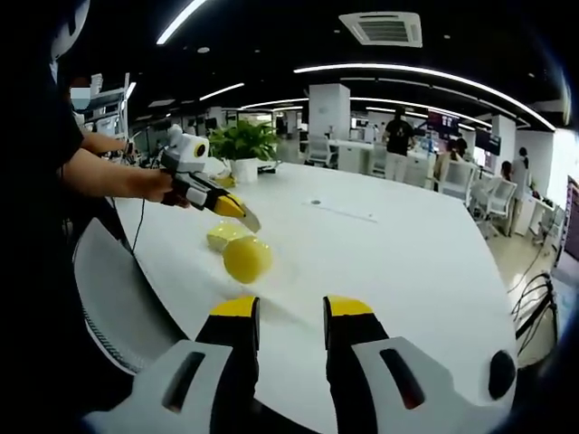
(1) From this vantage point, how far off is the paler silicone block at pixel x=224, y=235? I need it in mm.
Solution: 435
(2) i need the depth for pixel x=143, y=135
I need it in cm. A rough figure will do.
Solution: 414
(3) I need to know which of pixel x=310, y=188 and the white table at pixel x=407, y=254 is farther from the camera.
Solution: pixel x=310, y=188
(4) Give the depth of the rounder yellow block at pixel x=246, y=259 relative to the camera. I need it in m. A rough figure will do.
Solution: 0.28
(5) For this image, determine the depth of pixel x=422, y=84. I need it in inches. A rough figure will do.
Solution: 132
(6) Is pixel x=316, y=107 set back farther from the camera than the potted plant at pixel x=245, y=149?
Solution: yes
